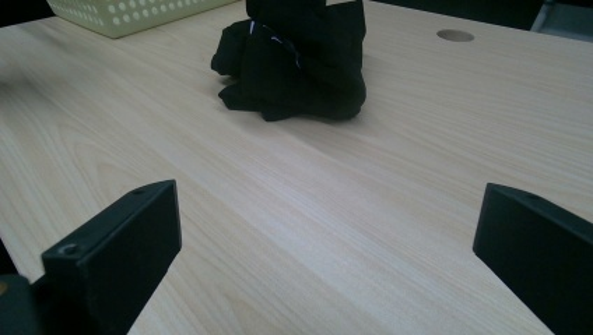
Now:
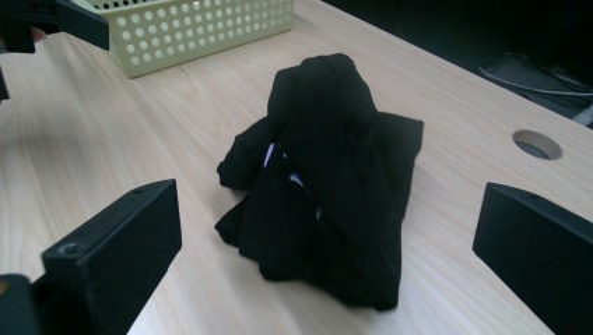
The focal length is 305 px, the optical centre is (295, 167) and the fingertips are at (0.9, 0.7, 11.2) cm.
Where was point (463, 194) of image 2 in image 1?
[406, 65]
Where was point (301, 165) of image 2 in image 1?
[280, 23]
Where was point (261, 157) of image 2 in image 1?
[247, 32]
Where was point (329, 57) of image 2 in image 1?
out of view
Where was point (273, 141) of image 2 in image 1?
[253, 20]
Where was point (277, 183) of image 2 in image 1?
[263, 42]
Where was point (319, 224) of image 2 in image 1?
[300, 67]
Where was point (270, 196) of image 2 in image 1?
[259, 50]
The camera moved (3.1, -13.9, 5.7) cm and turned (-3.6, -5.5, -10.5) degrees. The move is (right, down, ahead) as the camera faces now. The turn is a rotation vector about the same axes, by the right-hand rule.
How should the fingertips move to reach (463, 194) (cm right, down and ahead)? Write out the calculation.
Match in image 1: (406, 65)
Lens distortion: small
Corrected for the turn = (406, 65) rotated by (3.6, 5.5, 10.5) degrees = (463, 65)
Parallax in y = 65 - 194 = -129 px
Pixels from centre = 65 - 167 = -102 px
Depth = (focal length * move down - pixels from centre * move ahead) / parallax = (305 * (-13.9) - (-102) * 5.7) / (-129) = (-4239.5 - (-581.4)) / (-129) = -3658.1 / (-129) = 28.4 cm
Right of the camera = (x - centre x) * depth / focal length = (463 - 295) * 28.4 / 305 = 15.6 cm
Down from the camera = (y - centre y) * depth / focal length = (194 - 167) * 28.4 / 305 = 2.5 cm
From the fingertips = (right, down, depth) - fingertips = (15.6, 2.5, 28.4) - (0.9, 0.7, 11.2) = (14.7, 1.8, 17.2) cm
Is that point where the fingertips would close? no
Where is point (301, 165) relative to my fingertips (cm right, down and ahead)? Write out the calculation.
Match in image 1: (280, 23)
Lens distortion: small
Corrected for the turn = (280, 23) rotated by (3.6, 5.5, 10.5) degrees = (338, 1)
Parallax in y = 1 - 165 = -164 px
Pixels from centre = 1 - 167 = -166 px
Depth = (focal length * move down - pixels from centre * move ahead) / parallax = (305 * (-13.9) - (-166) * 5.7) / (-164) = (-4239.5 - (-946.2)) / (-164) = -3293.3 / (-164) = 20.1 cm
Right of the camera = (x - centre x) * depth / focal length = (301 - 295) * 20.1 / 305 = 0.4 cm
Down from the camera = (y - centre y) * depth / focal length = (165 - 167) * 20.1 / 305 = -0.1 cm
From the fingertips = (right, down, depth) - fingertips = (0.4, -0.1, 20.1) - (0.9, 0.7, 11.2) = (-0.5, -0.8, 8.9) cm
Is that point where the fingertips would close? no
